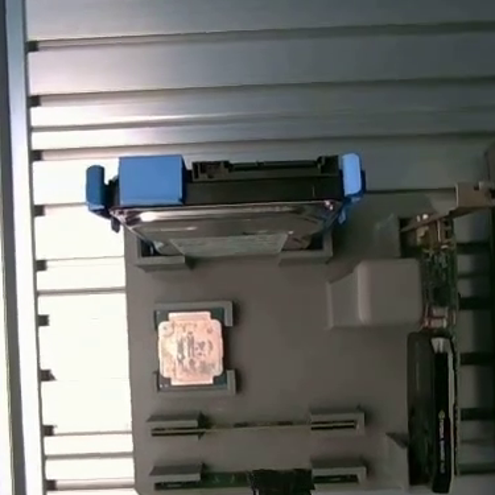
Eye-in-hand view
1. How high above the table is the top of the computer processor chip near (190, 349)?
roughly 2.3 centimeters
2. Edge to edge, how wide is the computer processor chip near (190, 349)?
roughly 4.2 centimeters
